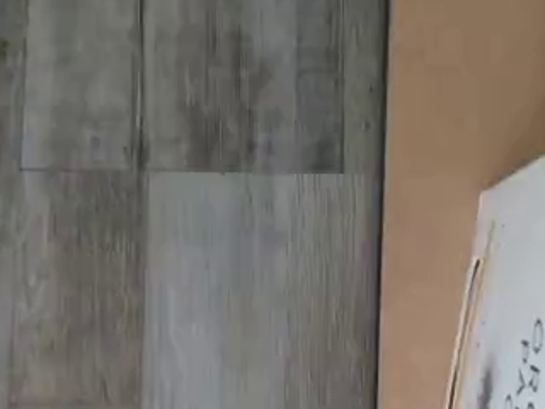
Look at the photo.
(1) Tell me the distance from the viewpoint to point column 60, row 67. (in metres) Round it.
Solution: 0.45 m
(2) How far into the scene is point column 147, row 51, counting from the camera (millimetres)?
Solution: 444 mm
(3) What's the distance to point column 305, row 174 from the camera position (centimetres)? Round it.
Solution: 44 cm
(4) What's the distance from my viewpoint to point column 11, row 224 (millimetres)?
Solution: 445 mm
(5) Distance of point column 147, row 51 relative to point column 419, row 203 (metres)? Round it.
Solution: 0.15 m
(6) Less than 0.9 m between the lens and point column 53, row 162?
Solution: yes
